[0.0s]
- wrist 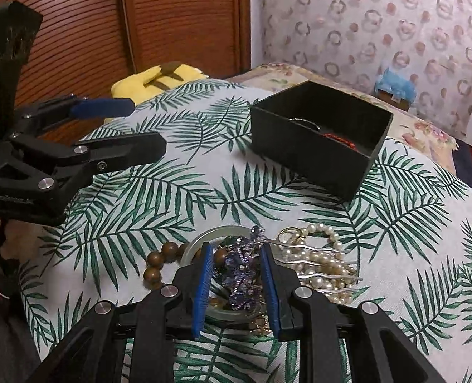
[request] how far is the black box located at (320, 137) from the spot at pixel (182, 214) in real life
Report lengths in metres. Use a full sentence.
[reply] The distance of the spot at pixel (182, 214) from the black box located at (320, 137) is about 0.138 meters.
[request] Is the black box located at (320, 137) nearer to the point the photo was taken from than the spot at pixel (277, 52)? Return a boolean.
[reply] True
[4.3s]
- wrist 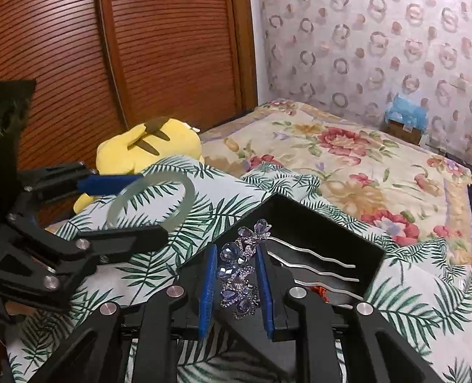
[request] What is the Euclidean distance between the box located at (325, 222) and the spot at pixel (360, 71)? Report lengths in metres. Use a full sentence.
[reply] The distance of the box located at (325, 222) from the spot at pixel (360, 71) is about 1.880 meters.
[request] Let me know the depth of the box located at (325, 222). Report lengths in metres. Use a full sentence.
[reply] The range from the camera to the box located at (325, 222) is 0.190 meters.
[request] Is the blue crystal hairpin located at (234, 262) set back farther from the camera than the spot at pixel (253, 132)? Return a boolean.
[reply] False
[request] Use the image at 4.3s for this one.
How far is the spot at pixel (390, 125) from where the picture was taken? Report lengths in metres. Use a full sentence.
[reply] From the look of it, the spot at pixel (390, 125) is 1.329 meters from the camera.
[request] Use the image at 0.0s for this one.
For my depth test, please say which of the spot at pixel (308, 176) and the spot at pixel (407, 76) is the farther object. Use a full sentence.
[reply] Of the spot at pixel (308, 176) and the spot at pixel (407, 76), the more distant from the viewpoint is the spot at pixel (407, 76).
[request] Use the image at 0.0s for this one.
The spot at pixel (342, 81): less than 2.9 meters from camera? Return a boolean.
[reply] True
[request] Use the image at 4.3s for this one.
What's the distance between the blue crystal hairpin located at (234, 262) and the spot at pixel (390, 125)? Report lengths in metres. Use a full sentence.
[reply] The spot at pixel (390, 125) lies at a distance from the blue crystal hairpin located at (234, 262) of about 1.774 meters.
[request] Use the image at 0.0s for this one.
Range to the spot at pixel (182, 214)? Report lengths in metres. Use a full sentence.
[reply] The spot at pixel (182, 214) appears at a camera distance of 0.194 meters.
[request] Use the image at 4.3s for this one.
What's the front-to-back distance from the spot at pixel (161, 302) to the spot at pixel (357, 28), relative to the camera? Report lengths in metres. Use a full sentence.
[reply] The depth offset of the spot at pixel (357, 28) relative to the spot at pixel (161, 302) is 1.141 meters.
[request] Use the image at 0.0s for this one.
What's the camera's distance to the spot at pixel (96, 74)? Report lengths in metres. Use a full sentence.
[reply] The distance between the camera and the spot at pixel (96, 74) comes out to 0.654 meters.
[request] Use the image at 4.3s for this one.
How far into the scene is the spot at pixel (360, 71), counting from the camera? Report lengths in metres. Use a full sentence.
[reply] The spot at pixel (360, 71) appears at a camera distance of 1.432 meters.
